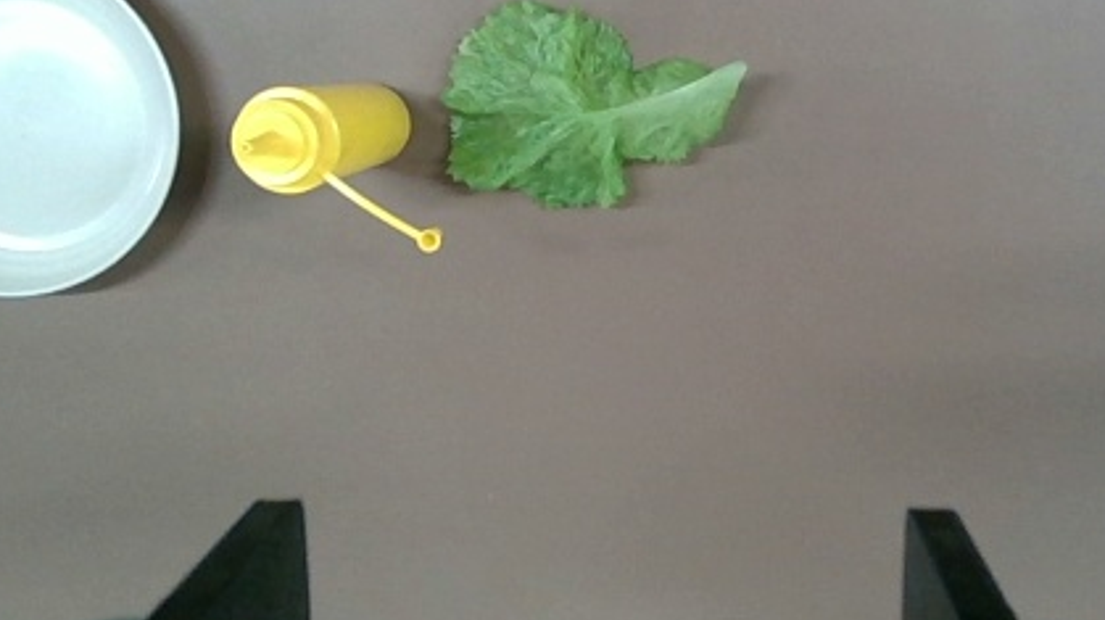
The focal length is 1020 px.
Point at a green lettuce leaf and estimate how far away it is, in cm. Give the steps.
Location: (549, 101)
Edge pixels: (452, 76), (690, 153)
Size in pixels = sqrt((690 - 452)^2 + (153 - 76)^2) = 250 px
True size: about 14.1 cm
Depth = focal length * true size / size in pixels = 1020 * 14.1 / 250 = 57.5 cm
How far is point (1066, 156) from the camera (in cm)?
59.8
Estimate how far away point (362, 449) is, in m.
0.610
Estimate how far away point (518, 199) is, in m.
0.597
